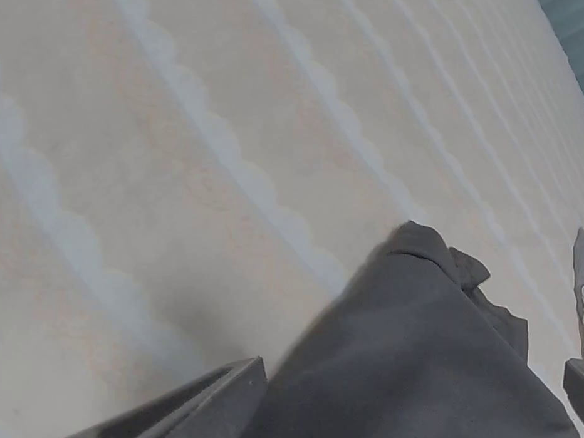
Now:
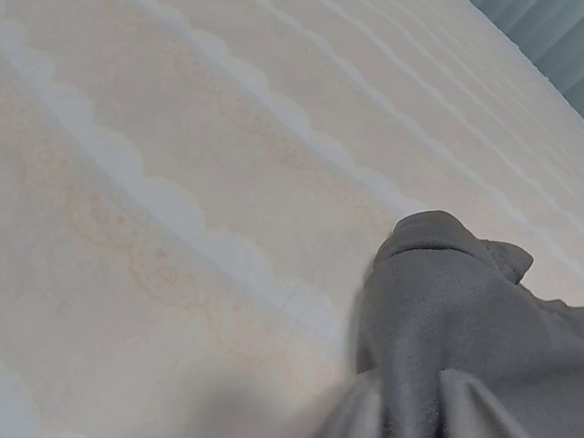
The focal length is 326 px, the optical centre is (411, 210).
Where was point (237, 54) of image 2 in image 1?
[316, 56]
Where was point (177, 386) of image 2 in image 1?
[244, 303]
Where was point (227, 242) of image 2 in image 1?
[288, 216]
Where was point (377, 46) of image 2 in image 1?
[430, 55]
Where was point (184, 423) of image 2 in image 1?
[244, 326]
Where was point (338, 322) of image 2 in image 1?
[345, 283]
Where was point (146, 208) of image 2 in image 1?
[240, 183]
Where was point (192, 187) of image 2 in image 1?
[271, 172]
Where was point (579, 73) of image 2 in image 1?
out of view
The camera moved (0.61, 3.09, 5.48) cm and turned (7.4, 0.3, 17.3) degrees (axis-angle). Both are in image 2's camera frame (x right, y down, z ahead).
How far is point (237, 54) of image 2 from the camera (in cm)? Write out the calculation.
Match in image 1: (316, 56)
Lens distortion: too large to triangulate
Estimated depth ≈ 14.9 cm
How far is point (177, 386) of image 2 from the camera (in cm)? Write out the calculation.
Match in image 1: (244, 303)
Lens distortion: too large to triangulate
Estimated depth ≈ 6.9 cm
